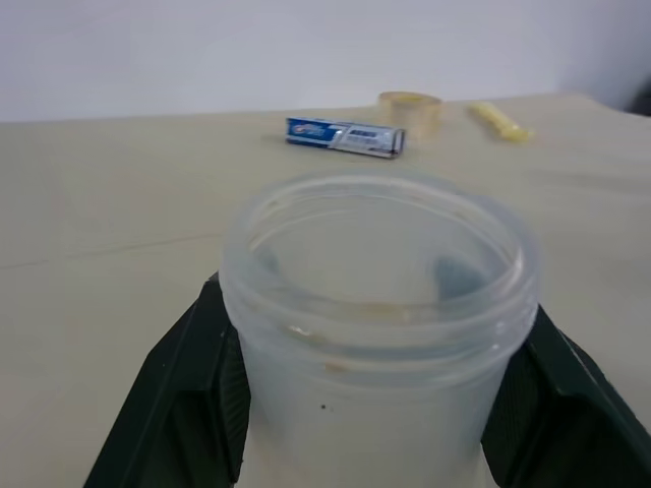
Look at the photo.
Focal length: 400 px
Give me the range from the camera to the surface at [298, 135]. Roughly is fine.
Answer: 52 cm
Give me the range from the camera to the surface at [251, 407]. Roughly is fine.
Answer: 7 cm
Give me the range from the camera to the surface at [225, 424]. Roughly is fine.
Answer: 6 cm
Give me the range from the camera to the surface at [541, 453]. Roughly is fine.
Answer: 6 cm
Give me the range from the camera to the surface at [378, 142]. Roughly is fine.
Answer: 49 cm
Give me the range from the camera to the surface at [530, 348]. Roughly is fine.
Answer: 6 cm
